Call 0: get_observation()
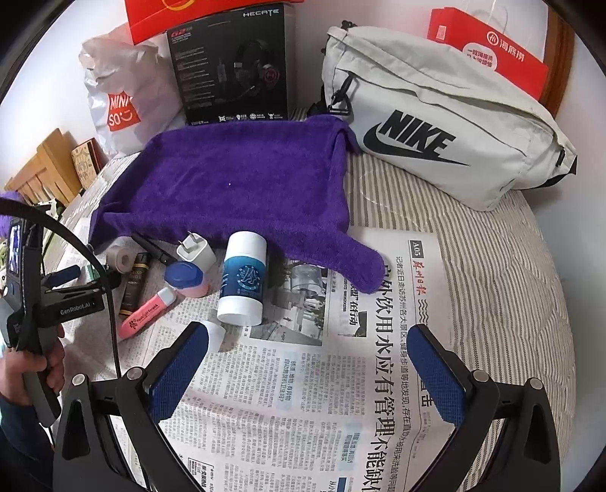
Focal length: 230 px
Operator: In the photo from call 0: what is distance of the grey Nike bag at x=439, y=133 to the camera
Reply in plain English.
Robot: I'd estimate 21.4 centimeters.
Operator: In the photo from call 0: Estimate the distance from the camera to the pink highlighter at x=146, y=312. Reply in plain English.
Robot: About 17.5 centimeters from the camera.
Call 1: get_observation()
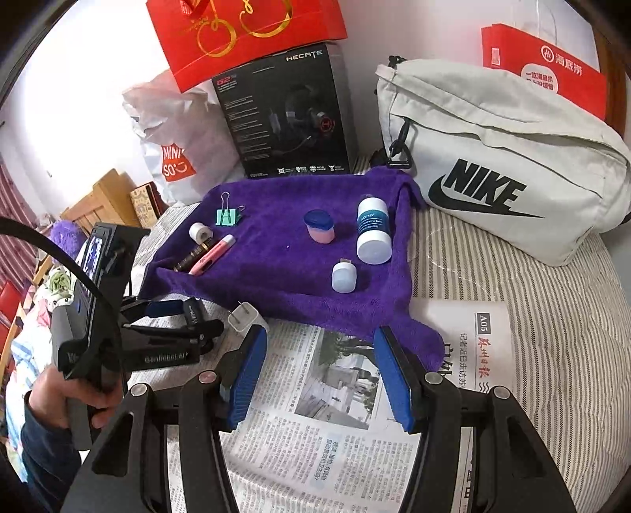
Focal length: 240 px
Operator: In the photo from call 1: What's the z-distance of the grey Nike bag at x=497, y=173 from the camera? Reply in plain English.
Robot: Looks like 18.8 centimeters.
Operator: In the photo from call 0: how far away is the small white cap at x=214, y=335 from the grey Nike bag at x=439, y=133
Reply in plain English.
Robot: ~31.2 centimeters
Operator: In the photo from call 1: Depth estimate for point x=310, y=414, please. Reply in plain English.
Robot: I'd say 16.8 centimeters.
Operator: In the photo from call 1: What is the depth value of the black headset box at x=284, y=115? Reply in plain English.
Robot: 33.3 centimeters, roughly.
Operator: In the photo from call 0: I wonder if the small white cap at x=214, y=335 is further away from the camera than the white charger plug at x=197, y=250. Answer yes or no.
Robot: No.
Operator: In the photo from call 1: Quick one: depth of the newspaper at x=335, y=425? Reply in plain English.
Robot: The depth is 15.8 centimeters.
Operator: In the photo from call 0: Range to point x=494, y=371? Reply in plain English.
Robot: I'd estimate 15.1 centimeters.
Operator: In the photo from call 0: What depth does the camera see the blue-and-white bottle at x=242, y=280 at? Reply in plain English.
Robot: 17.2 centimeters or so.
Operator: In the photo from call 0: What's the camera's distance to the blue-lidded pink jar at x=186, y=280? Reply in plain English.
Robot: 17.3 centimeters.
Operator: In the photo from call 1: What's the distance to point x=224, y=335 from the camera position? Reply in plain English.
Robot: It's about 23.4 centimeters away.
